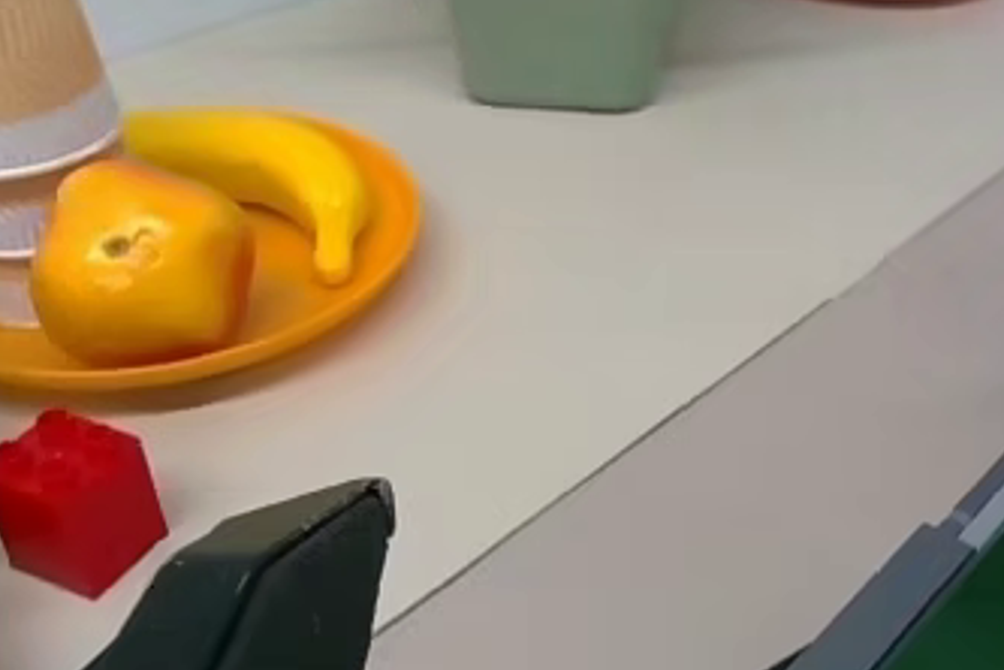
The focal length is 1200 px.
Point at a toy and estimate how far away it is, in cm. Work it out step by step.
Position in the image: (70, 502)
Edges: (40, 421), (110, 584)
Size in the image = sqrt((110 - 40)^2 + (584 - 421)^2) = 177 px
Real size ≈ 4.8 cm
Depth = focal length * real size / size in the image = 1200 * 4.8 / 177 = 32.5 cm
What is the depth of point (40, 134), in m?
0.378
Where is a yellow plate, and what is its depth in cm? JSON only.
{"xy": [293, 309], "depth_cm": 43.0}
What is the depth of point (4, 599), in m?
0.326
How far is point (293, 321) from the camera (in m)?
0.425
